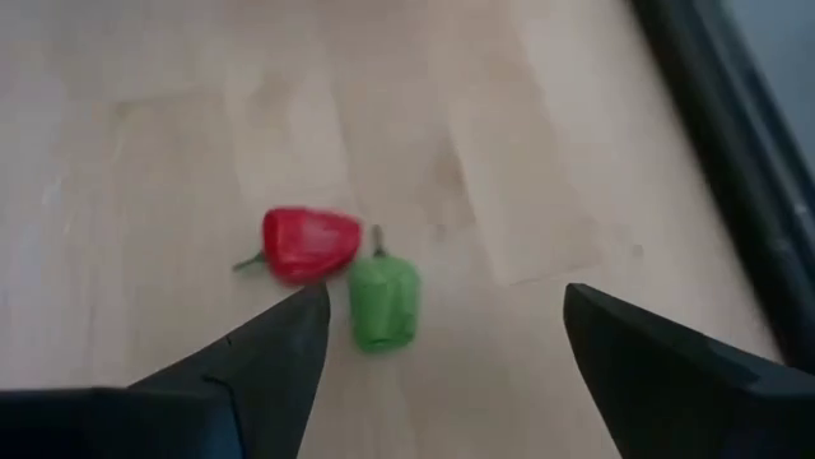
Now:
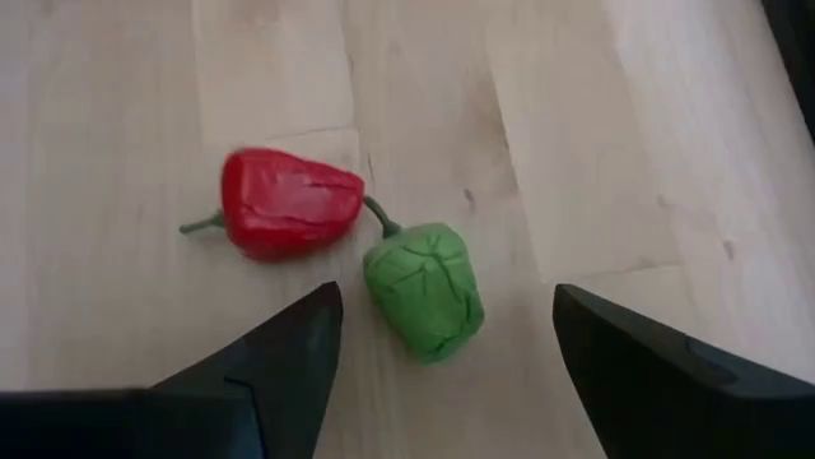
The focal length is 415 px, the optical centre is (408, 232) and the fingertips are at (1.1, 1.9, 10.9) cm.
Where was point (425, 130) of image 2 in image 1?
[402, 181]
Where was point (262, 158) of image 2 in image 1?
[291, 215]
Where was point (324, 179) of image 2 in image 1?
[334, 225]
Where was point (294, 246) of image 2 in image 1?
[315, 272]
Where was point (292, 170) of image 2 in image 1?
[312, 221]
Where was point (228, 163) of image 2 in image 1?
[266, 219]
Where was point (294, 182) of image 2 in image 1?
[314, 229]
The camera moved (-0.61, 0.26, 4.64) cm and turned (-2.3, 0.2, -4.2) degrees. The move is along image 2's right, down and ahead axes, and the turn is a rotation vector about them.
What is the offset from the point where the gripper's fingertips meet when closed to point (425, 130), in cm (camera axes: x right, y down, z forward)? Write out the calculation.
Match in image 1: (402, 181)
Lens distortion: small
Without the rotation = (402, 181) rotated by (2.3, -0.2, 4.2) degrees = (405, 164)
Parallax in y = 164 − 130 = 34 px
Pixels from centre = 164 − 232 = -68 px
Depth = (focal length × move down − pixels from centre × move ahead) / parallax = (415 × 0.26 − (-68) × 4.64) / 34 = (107.9 − (-315.52)) / 34 = 423.42 / 34 = 12.5 cm
Right of the camera = (x − centre x) × depth / focal length = (425 − 408) × 12.5 / 415 = 0.5 cm
Down from the camera = (y − centre y) × depth / focal length = (130 − 232) × 12.5 / 415 = -3.1 cm
From the fingertips = (right, down, depth) − fingertips = (0.5, -3.1, 12.5) − (1.1, 1.9, 10.9) = (-0.6, -5.0, 1.6) cm
Would the fingertips close on that exact spot? no
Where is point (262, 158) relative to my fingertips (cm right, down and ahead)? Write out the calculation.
Match in image 1: (291, 215)
Lens distortion: small
Without the rotation = (291, 215) rotated by (2.3, -0.2, 4.2) degrees = (291, 190)
Parallax in y = 190 − 158 = 32 px
Pixels from centre = 190 − 232 = -42 px
Depth = (focal length × move down − pixels from centre × move ahead) / parallax = (415 × 0.26 − (-42) × 4.64) / 32 = (107.9 − (-194.88)) / 32 = 302.78 / 32 = 9.5 cm
Right of the camera = (x − centre x) × depth / focal length = (262 − 408) × 9.5 / 415 = -3.3 cm
Down from the camera = (y − centre y) × depth / focal length = (158 − 232) × 9.5 / 415 = -1.7 cm
From the fingertips = (right, down, depth) − fingertips = (-3.3, -1.7, 9.5) − (1.1, 1.9, 10.9) = (-4.4, -3.6, -1.4) cm
Would the fingertips close on that exact spot? no
